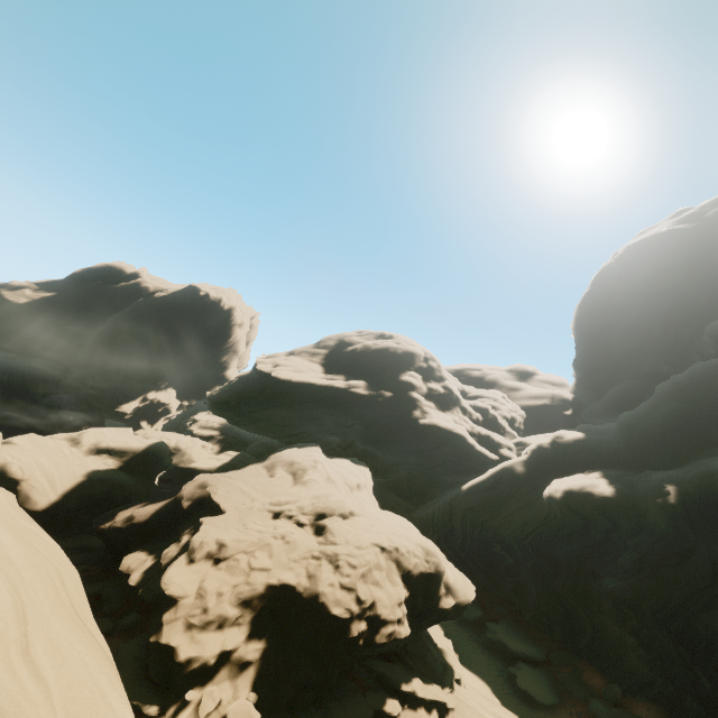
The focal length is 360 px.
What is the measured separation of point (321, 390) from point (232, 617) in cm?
2316

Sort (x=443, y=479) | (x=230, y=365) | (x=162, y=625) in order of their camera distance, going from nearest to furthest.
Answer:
(x=162, y=625) → (x=443, y=479) → (x=230, y=365)

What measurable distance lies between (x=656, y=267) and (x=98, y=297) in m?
90.9

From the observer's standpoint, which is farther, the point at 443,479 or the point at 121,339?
the point at 121,339

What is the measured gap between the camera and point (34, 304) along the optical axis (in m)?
59.8

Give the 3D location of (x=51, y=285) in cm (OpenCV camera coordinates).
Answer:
(-5726, -1366, 6675)

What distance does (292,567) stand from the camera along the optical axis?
54.1ft

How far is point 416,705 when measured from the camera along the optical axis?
1642cm

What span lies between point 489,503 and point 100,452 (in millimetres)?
37564

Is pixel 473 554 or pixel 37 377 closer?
pixel 473 554

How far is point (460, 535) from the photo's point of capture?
34.9 m

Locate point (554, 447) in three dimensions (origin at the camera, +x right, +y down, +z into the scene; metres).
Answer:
(19.48, 8.76, 35.72)

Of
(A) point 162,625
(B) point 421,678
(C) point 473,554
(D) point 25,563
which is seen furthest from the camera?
(C) point 473,554

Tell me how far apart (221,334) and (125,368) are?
16169 millimetres

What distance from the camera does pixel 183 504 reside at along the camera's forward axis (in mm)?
20797

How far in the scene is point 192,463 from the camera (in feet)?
167

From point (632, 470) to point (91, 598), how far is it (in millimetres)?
36468

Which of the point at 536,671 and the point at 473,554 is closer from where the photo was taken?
the point at 536,671

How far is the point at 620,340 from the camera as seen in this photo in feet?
182

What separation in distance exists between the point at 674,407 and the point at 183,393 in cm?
7089

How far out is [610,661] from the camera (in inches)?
872

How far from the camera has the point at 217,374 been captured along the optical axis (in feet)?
242

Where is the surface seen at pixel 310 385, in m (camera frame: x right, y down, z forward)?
(-4.75, 2.57, 34.94)
